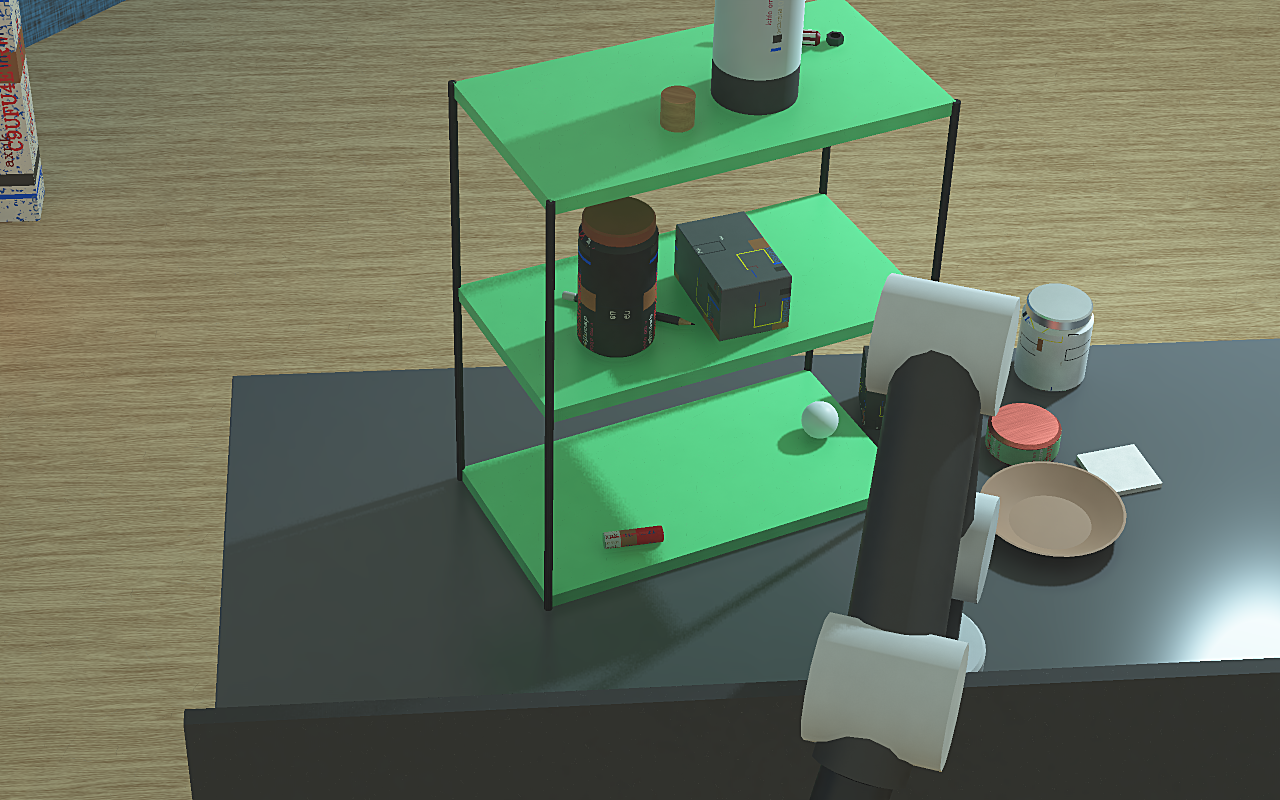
Q1. So how far away from us is the jar at column 617, row 277 in this picture? Give it in feet.
A1. 8.4

Q2. Along the viewing direction, how far away is the can at column 1023, row 434? Give it in feet.
A2. 9.5

Q3. the depth at the battery at column 633, row 537? Give it in feet.
A3. 9.0

Q4. So how far is the jar at column 617, row 277 from the can at column 1023, row 434? Give it in feet.
A4. 2.0

